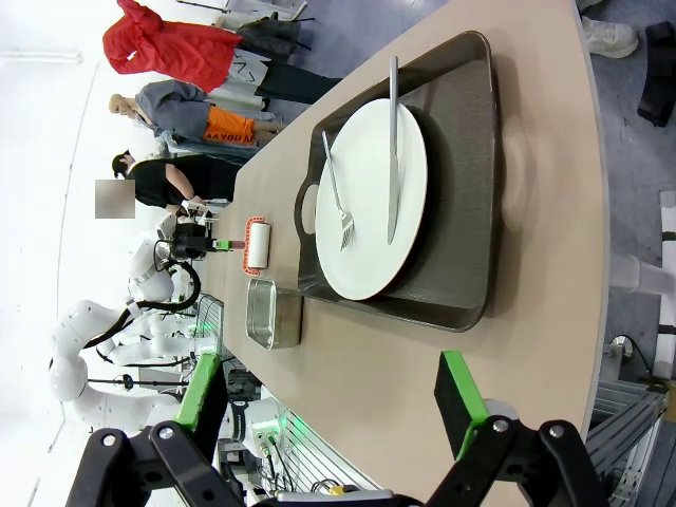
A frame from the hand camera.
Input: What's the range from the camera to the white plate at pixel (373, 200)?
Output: Close to 18.8 in.
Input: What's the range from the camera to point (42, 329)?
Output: Close to 143.7 in.
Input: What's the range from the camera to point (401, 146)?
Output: Close to 16.5 in.
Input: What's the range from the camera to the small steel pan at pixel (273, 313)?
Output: Close to 26.1 in.
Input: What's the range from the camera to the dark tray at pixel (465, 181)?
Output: Close to 14.0 in.
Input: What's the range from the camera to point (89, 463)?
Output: Close to 2.9 in.
